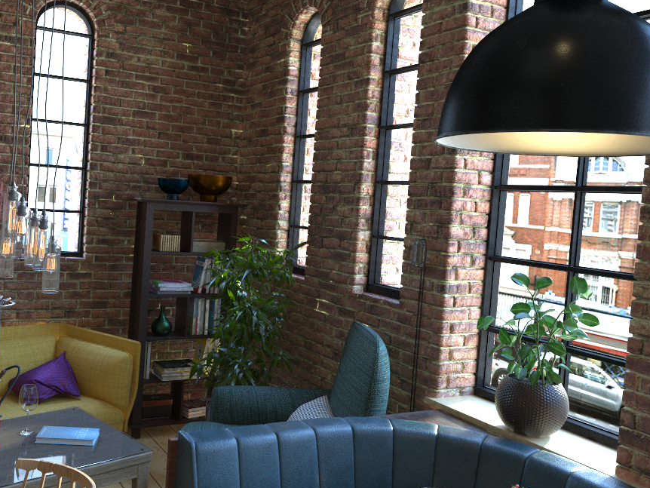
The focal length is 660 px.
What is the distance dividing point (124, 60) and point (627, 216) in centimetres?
337

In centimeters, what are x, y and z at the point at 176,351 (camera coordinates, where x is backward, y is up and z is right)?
(-498, -82, -113)

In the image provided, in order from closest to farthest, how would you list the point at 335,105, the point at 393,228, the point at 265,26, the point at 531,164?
the point at 531,164 < the point at 393,228 < the point at 335,105 < the point at 265,26

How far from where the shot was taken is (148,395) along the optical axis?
4.73 metres

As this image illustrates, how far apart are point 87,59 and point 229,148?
48.5 inches

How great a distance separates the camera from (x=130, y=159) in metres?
4.65

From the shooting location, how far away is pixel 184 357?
5.01 metres

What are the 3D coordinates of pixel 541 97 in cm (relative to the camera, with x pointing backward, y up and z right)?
(-131, 28, 40)

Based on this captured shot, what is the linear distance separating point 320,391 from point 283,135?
1.79 meters

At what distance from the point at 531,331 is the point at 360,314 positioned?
3.37 feet

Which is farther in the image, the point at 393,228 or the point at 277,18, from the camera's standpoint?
the point at 277,18

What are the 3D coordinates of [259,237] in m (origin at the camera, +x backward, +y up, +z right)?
(-4.79, 0.05, -0.47)

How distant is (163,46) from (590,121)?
4.00m

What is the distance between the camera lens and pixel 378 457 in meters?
2.71

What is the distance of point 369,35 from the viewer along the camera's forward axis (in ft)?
12.3

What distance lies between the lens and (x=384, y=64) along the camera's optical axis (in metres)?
3.80

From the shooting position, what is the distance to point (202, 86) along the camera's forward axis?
193 inches

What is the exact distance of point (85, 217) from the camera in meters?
4.57

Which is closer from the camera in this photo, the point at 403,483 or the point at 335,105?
the point at 403,483

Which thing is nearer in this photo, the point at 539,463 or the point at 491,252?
the point at 539,463

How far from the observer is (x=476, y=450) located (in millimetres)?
2684

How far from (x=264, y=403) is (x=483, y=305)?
1251 millimetres

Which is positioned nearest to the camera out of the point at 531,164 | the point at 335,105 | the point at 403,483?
the point at 403,483
